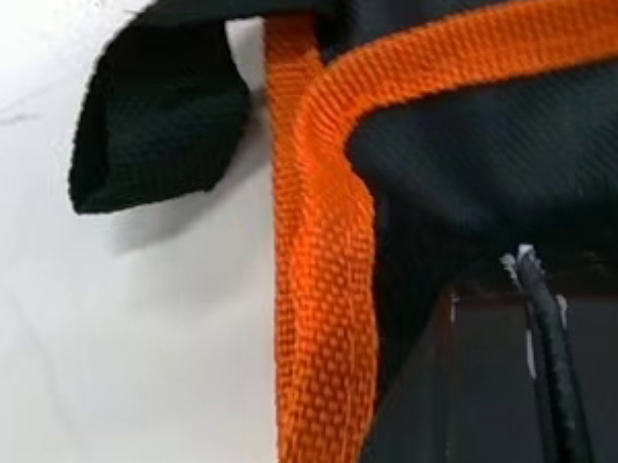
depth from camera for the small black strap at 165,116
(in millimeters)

It's 122 millimeters away.

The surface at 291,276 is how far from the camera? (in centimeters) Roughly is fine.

About 11 centimeters.

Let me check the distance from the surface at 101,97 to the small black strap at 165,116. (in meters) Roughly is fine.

Best guess: 0.01 meters.

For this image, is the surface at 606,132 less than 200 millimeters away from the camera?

Yes.

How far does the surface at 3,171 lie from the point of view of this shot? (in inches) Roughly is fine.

It's 6 inches away.

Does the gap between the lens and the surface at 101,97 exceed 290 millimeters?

No.

